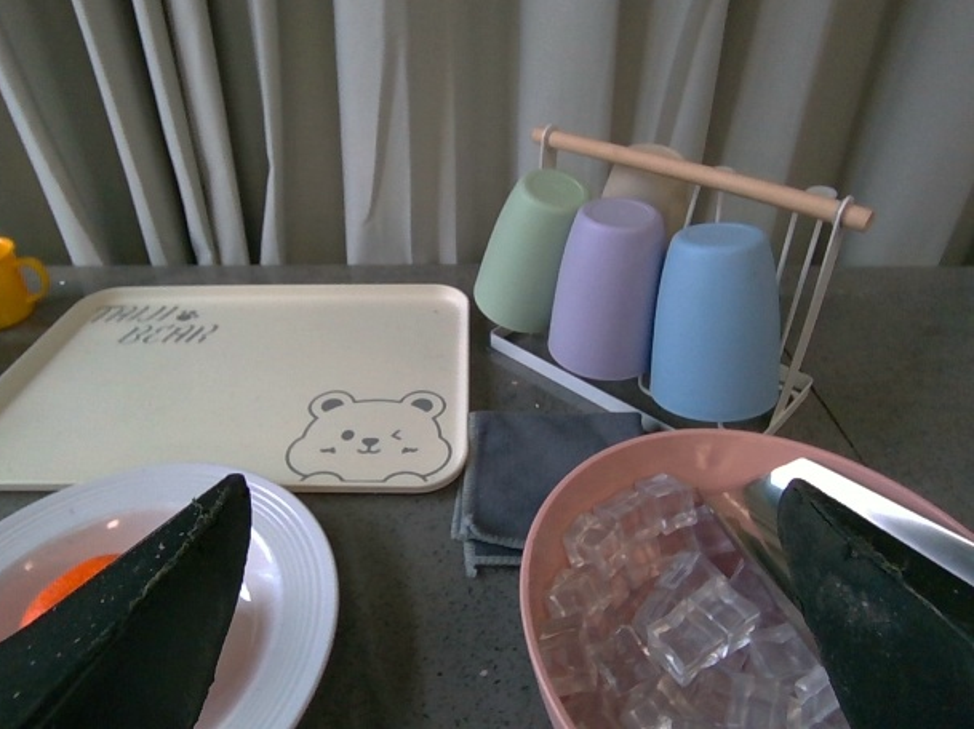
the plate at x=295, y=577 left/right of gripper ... Left
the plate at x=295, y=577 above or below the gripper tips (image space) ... Below
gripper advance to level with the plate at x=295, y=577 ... 159 millimetres
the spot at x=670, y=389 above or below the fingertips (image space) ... Above
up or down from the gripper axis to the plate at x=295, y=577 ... Down
